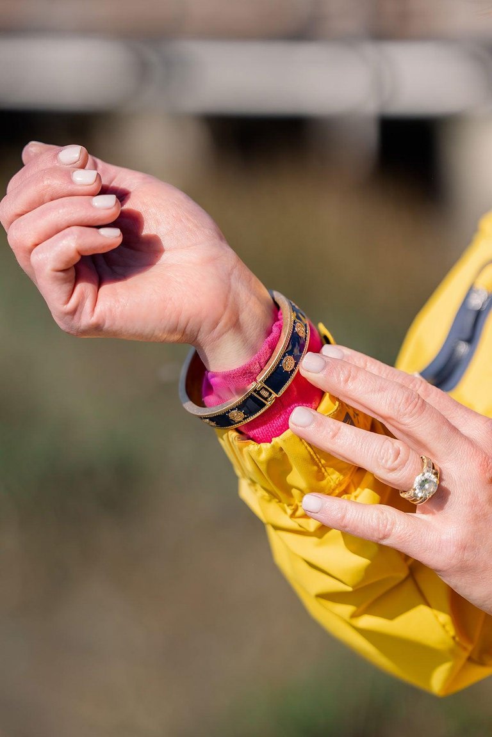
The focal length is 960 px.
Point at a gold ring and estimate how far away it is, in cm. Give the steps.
Position in the image: (423, 483)
Opposite edges: (413, 503), (434, 463)
Size in pixels = sqrt((434 - 413)**2 + (503 - 463)**2) = 45 px
Physical size ~ 2.0 cm
Depth = focal length * physical size / size in pixels = 960 * 2.0 / 45 = 42.7 cm
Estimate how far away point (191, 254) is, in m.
0.435
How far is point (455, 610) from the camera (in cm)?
47.3
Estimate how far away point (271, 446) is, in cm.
43.8
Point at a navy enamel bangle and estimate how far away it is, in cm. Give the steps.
Position in the image: (263, 381)
Opposite edges: (198, 416), (307, 329)
Size in pixels = sqrt((307 - 198)**2 + (416 - 329)**2) = 139 px
Physical size ~ 6.4 cm
Depth = focal length * physical size / size in pixels = 960 * 6.4 / 139 = 44.2 cm
